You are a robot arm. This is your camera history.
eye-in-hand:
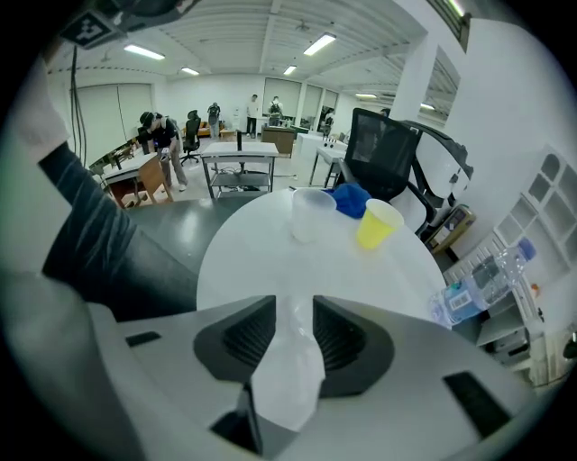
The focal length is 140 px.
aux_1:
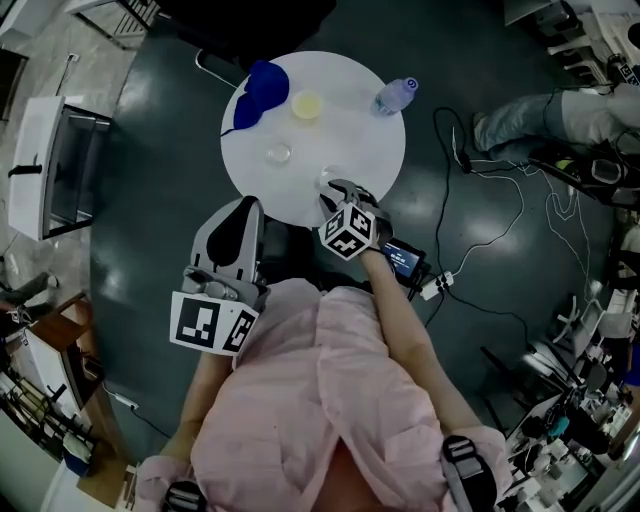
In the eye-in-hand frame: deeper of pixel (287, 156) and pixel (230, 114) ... Pixel (230, 114)
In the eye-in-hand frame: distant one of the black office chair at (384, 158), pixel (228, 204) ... Pixel (228, 204)
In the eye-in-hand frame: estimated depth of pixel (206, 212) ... 1.1 m
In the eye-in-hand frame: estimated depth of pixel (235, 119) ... 4.2 m
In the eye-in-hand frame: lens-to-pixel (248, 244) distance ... 0.2 m
